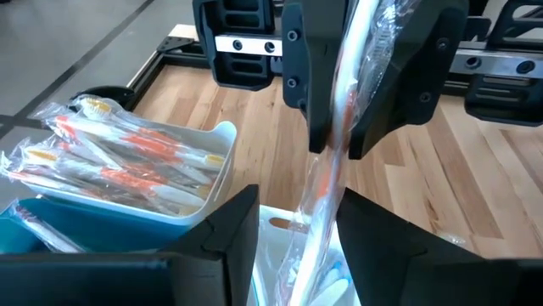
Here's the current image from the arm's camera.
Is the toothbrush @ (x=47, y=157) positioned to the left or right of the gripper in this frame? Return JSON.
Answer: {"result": "left"}
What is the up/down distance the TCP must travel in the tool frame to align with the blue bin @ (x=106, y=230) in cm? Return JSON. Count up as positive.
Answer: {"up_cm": -10.7}
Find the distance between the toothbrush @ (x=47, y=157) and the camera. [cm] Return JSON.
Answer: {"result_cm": 25.8}
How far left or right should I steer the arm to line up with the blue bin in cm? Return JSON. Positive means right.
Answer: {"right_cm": -17.6}
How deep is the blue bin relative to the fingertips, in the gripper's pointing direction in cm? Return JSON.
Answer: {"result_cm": 13.1}
